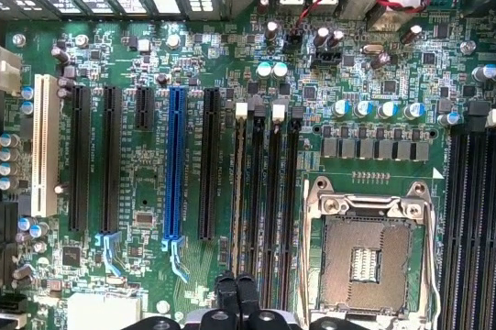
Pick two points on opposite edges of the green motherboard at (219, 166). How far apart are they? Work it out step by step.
Actual size ≈ 26.1 cm
Endpoints: (18, 170), (446, 163)
Size in the image = √((446 - 18)² + (170 - 163)²) = 428 px
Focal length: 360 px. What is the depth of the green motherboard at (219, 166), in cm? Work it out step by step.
Depth = focal length × actual size / size in the image = 360 × 26.1 / 428 = 22.0 cm
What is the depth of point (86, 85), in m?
0.225
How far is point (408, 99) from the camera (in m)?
0.208
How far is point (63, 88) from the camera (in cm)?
21.9
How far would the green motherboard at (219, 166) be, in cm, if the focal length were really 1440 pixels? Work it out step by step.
Depth = focal length × actual size / size in the image = 1440 × 26.1 / 428 = 87.8 cm
